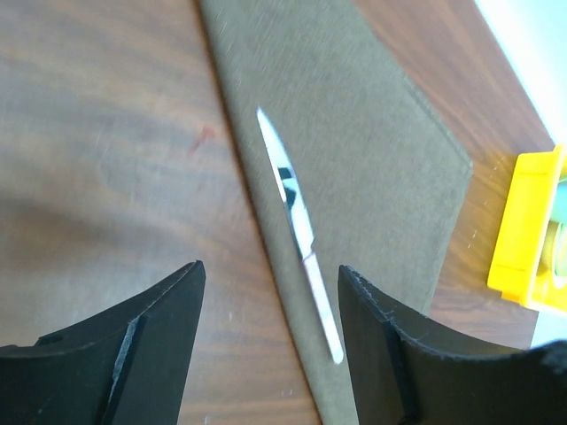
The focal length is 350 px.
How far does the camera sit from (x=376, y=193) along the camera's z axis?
1.088ft

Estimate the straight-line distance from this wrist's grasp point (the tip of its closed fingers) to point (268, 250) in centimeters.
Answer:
11.3

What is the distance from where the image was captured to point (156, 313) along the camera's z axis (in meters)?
0.094

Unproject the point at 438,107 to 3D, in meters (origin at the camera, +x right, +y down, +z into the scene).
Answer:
(0.167, -0.121, 0.384)

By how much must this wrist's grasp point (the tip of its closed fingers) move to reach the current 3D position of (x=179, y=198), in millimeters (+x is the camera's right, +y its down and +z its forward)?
(-60, -35, 64)

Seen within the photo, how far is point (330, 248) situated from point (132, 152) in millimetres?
176

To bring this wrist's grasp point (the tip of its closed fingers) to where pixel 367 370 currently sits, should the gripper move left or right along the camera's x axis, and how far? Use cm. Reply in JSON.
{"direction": "right", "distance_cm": 3.0}

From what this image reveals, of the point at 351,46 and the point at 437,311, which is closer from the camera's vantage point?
the point at 351,46

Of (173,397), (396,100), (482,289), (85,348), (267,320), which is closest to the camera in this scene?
(85,348)

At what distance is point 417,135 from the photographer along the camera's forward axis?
1.193ft

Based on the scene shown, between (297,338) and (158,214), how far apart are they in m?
0.159

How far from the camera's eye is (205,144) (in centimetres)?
21.9

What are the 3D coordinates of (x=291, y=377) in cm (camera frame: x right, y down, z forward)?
(0.2, 14.0, 29.6)

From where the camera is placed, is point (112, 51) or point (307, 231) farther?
point (307, 231)

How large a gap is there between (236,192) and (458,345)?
0.619ft

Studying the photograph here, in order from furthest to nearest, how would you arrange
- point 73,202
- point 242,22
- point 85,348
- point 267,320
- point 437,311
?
1. point 437,311
2. point 267,320
3. point 242,22
4. point 73,202
5. point 85,348

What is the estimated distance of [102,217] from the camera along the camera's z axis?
0.613 feet

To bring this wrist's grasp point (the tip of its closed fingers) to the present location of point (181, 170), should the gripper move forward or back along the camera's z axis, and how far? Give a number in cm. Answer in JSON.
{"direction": "forward", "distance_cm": 6.3}

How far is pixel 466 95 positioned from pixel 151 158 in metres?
0.389

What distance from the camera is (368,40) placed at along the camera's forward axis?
29.8cm

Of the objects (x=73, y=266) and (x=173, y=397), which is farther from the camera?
(x=73, y=266)

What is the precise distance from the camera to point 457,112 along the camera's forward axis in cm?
41.3

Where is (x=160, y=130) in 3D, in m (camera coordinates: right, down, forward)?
(-0.075, -0.049, 0.200)

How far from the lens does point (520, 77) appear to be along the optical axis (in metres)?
0.519

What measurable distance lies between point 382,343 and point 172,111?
0.581 feet

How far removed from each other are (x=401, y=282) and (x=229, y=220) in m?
0.231

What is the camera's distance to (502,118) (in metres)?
0.497
